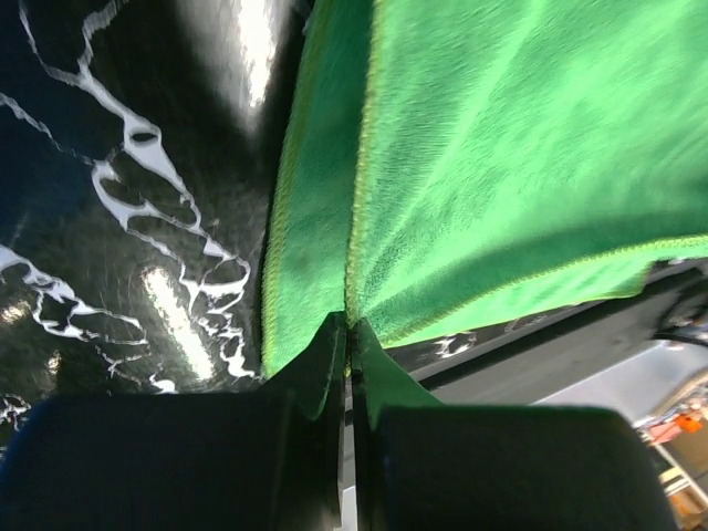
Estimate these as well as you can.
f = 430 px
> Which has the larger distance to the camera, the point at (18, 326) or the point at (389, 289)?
The point at (389, 289).
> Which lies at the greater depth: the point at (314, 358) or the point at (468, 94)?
That's the point at (468, 94).
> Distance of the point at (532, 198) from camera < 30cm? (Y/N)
Y
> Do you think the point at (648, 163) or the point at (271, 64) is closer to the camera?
Should be the point at (271, 64).
